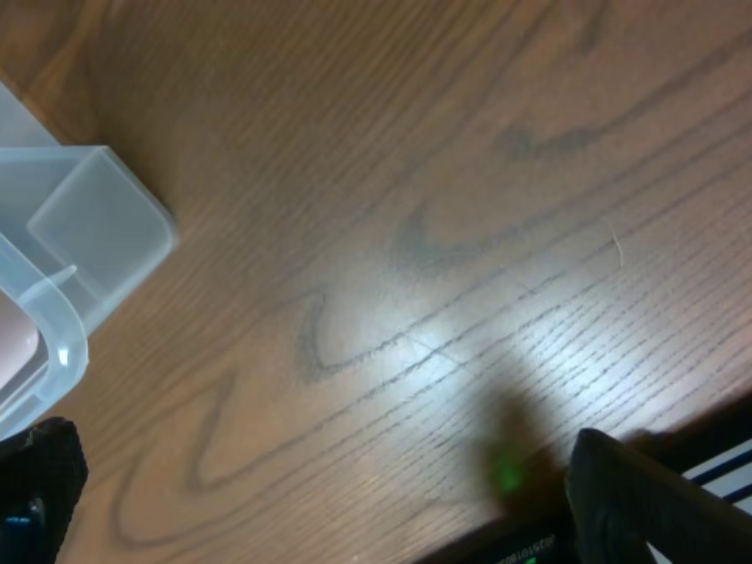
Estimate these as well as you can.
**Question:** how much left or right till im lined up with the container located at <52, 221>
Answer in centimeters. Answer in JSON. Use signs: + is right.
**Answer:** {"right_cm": -16.0}

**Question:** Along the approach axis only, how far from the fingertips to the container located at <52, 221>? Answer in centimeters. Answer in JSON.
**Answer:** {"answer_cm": 21.7}

